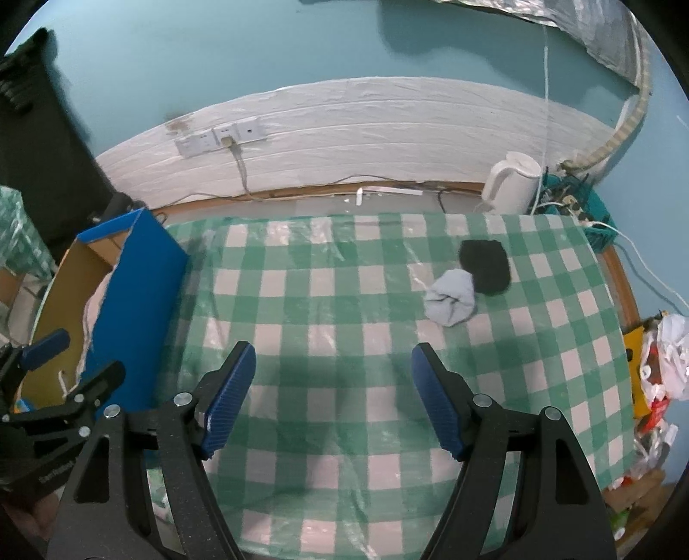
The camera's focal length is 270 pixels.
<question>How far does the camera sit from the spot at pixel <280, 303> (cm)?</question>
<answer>Maybe 30 centimeters.</answer>
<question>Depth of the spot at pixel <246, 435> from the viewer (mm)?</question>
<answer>I'd estimate 225 millimeters.</answer>
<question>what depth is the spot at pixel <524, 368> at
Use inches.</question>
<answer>About 9 inches from the camera.</answer>
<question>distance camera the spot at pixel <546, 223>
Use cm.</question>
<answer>Somewhere near 30 centimeters.</answer>
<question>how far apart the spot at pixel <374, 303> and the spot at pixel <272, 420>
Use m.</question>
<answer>approx 0.17 meters</answer>
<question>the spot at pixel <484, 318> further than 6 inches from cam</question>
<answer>Yes</answer>
